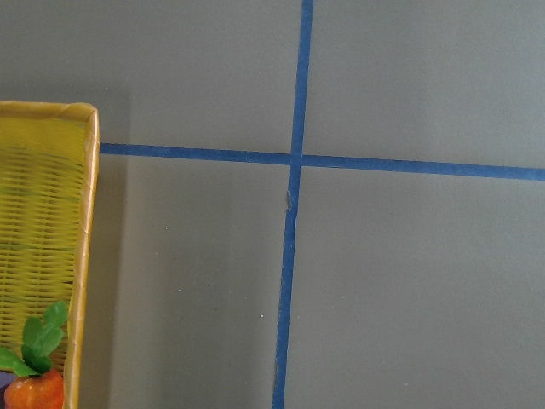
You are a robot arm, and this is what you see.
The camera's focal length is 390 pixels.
depth reading for the surface at 126,345	14 inches
camera depth of the surface at 170,49	14 inches
spatial distance the surface at 31,321 to the surface at 170,49	11 inches
the surface at 227,276 depth estimate	14 inches
